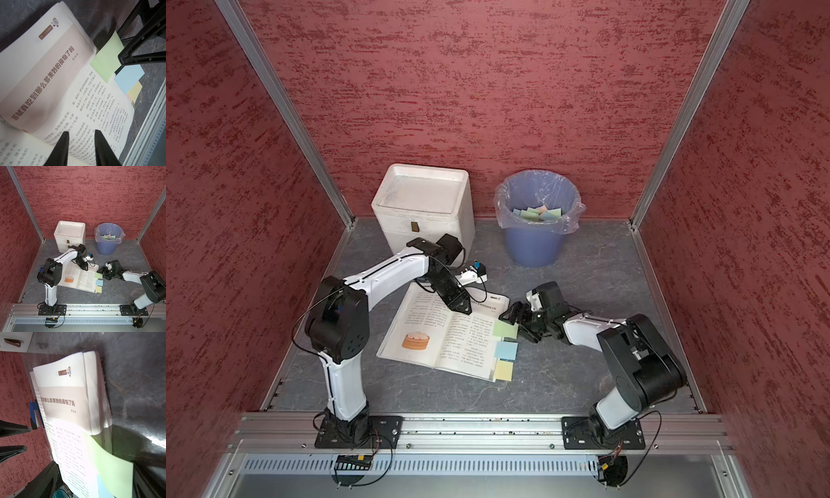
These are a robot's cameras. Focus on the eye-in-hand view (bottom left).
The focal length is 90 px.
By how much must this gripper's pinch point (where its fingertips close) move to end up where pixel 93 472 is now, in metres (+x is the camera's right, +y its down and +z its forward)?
(0.007, 0.036, 0.053)

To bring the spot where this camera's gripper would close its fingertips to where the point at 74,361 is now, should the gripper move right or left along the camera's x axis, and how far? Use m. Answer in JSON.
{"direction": "left", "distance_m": 0.018}

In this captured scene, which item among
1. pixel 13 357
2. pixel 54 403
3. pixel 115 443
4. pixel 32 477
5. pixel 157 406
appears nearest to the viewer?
pixel 157 406

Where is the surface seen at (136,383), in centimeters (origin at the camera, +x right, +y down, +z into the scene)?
(4.4, -2.5, 7.2)

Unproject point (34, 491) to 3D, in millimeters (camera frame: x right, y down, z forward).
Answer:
(-31, 47, 65)

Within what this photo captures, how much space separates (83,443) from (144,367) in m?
0.113

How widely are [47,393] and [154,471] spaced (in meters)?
0.171

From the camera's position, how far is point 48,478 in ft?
0.264

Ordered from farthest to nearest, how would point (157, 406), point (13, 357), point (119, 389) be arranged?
point (13, 357) → point (119, 389) → point (157, 406)

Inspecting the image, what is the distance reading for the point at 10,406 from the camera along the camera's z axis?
0.616 meters

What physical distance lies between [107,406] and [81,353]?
2.22 inches

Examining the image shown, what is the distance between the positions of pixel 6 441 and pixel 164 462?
0.768 m

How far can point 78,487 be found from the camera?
204mm

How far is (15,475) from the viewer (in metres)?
0.660

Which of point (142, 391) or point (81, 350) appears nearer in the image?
point (142, 391)

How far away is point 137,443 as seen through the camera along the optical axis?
8.6cm

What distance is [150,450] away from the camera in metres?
0.077

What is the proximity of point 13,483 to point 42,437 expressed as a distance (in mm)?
313

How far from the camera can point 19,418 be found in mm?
644

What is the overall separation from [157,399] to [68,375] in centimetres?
9.4

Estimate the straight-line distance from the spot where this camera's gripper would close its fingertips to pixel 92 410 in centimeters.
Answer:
5.6

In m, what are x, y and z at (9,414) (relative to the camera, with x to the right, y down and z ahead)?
(-0.447, -0.004, 0.616)

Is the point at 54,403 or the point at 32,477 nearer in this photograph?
the point at 54,403

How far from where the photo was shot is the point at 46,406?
0.183 m

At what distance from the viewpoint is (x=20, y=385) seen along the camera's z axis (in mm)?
634

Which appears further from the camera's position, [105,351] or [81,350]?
[81,350]

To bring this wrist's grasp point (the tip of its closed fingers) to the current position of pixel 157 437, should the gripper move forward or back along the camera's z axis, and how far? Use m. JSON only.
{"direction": "back", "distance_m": 0.026}
